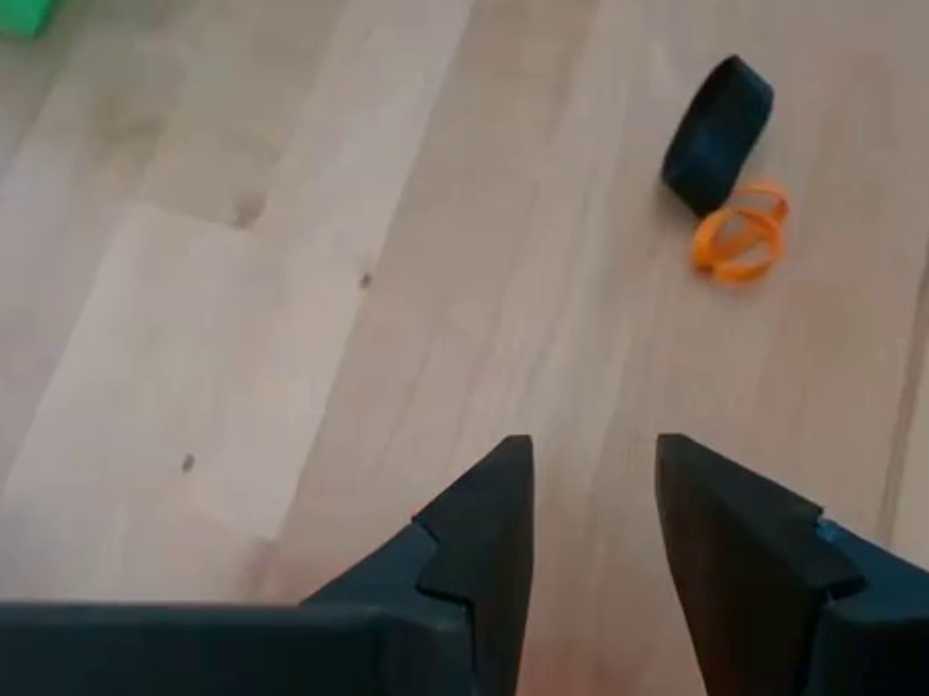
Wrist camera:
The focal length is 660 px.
> How far ahead along the tool axis is the orange strip near (715, 252) from the TCP? (Unit: inches) Answer in a sentence.
Depth-wise, along the approach, the orange strip near (715, 252) lies in front of the fingers by 5.1 inches.
> how far should the hand go to the side and up or down to be in front of the orange strip near (715, 252)
(Unit: inches) Answer in a sentence.
To line the gripper up with the orange strip near (715, 252), it should move 2.1 inches to the right and 0.5 inches up.
